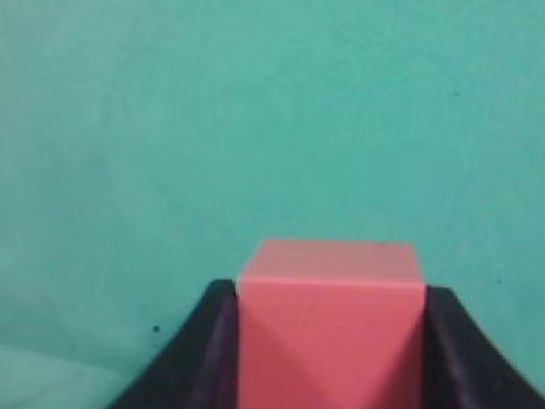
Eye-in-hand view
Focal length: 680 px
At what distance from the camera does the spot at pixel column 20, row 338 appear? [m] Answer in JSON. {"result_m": 0.220}
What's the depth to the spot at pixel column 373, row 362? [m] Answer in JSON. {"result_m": 0.113}
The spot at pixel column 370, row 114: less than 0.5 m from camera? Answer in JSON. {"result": true}
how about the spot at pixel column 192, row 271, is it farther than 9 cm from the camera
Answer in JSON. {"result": true}
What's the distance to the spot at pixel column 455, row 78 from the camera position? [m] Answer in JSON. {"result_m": 0.217}
